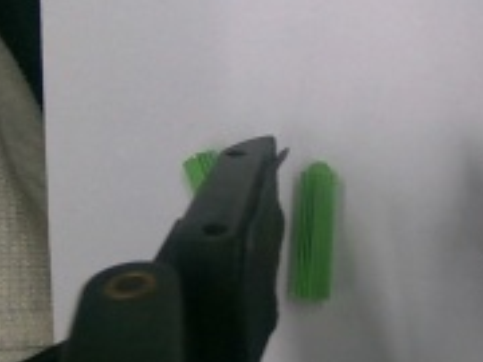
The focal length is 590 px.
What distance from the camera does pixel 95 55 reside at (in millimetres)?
130

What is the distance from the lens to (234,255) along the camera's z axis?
0.225 feet

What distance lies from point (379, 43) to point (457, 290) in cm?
5.1

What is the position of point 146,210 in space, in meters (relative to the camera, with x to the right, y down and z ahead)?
(-0.019, 0.006, 0.123)

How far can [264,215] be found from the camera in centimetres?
8.1

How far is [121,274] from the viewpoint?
69mm

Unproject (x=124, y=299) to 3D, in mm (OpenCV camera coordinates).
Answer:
(-12, 12, 65)

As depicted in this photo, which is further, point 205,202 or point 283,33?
point 283,33

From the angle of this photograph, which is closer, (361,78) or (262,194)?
(262,194)

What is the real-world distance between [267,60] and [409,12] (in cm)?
3.1

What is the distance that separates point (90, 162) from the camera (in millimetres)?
128

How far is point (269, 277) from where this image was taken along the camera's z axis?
85 millimetres

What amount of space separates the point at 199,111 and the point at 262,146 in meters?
0.03

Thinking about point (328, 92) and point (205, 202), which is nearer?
point (205, 202)

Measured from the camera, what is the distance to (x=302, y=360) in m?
0.11

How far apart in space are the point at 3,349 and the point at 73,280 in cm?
3.5

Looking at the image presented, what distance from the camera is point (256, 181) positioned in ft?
0.27
